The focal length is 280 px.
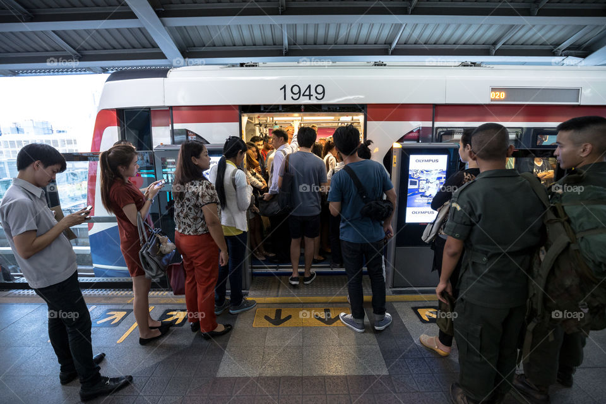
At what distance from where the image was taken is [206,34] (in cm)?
624

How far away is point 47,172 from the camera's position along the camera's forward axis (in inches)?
75.2

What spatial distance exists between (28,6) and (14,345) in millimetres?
5845

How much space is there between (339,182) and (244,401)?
5.93 ft

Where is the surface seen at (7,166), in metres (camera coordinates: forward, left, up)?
(3.86, 4.02, 0.48)

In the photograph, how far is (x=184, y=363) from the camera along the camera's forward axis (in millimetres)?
2383

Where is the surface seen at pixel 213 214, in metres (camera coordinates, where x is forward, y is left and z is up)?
(2.35, 0.74, -0.11)

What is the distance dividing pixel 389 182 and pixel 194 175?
171 cm

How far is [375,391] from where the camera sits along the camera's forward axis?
6.83ft

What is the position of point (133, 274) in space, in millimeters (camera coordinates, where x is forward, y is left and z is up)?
(2475, 1477, -635)

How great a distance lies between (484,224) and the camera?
1557 mm

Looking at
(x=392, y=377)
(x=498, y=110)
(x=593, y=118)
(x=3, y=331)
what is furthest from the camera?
(x=498, y=110)

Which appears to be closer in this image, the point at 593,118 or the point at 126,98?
the point at 593,118

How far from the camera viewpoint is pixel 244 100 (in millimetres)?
3742

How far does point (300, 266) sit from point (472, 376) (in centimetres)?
255

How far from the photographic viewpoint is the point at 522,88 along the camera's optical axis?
373cm

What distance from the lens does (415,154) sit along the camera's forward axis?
10.8 feet

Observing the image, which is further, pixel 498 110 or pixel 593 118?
pixel 498 110

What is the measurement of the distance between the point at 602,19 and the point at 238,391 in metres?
8.39

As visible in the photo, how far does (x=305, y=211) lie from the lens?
343 cm

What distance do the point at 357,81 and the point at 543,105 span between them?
2503mm

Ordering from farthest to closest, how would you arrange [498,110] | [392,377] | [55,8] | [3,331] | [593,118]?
1. [55,8]
2. [498,110]
3. [3,331]
4. [392,377]
5. [593,118]

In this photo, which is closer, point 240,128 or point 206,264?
point 206,264
